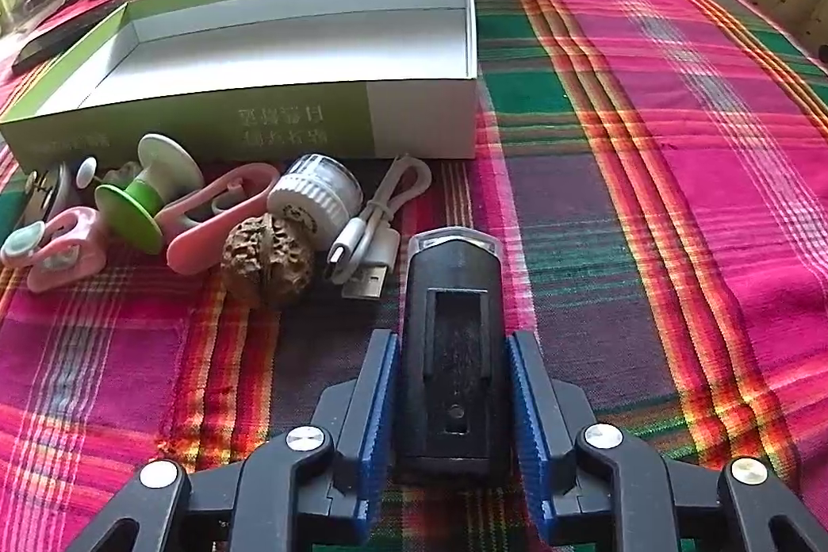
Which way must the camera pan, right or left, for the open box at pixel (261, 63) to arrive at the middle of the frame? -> Left
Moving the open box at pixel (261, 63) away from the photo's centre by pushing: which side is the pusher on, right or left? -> Right
